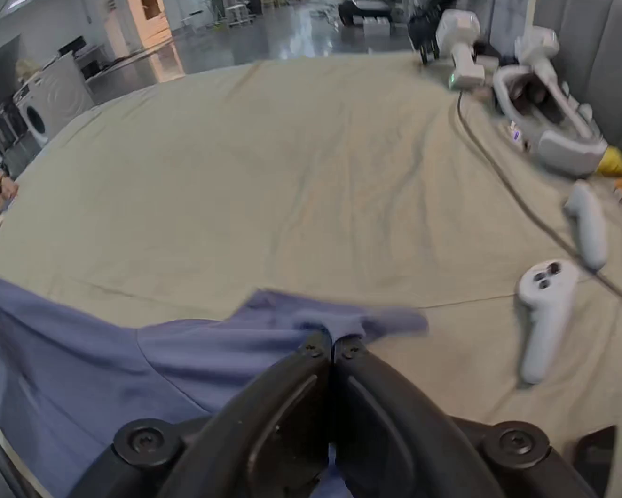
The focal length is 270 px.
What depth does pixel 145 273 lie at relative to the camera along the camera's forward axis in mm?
311

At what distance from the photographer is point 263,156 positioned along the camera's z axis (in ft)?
1.33

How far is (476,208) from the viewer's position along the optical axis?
0.977 ft

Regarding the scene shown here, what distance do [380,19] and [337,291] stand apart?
346.4cm

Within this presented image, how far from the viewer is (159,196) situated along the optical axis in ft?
1.28

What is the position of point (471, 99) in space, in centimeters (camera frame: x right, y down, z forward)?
(35.0, -32.1, 44.7)

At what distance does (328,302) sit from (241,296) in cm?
9.4

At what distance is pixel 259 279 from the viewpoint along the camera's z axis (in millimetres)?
289

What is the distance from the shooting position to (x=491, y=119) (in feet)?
1.31

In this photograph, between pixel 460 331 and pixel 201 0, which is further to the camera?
pixel 201 0

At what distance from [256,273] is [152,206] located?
0.23 meters

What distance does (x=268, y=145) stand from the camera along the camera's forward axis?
16.65 inches

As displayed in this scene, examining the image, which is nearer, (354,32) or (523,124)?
(523,124)

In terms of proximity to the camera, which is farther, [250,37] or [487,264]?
[250,37]

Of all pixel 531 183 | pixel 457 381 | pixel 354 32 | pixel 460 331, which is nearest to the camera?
pixel 457 381

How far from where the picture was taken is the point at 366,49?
2066 millimetres

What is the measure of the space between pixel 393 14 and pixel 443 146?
146.13 inches

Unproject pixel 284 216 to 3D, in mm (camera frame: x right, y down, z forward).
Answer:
(-34, -40, 332)

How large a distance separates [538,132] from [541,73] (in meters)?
0.19

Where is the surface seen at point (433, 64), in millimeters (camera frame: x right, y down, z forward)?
(341, -518, 575)

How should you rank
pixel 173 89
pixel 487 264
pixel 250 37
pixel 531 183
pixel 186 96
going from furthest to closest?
1. pixel 250 37
2. pixel 173 89
3. pixel 186 96
4. pixel 531 183
5. pixel 487 264

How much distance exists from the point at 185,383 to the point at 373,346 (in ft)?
0.58

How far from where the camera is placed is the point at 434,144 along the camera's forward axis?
0.37m
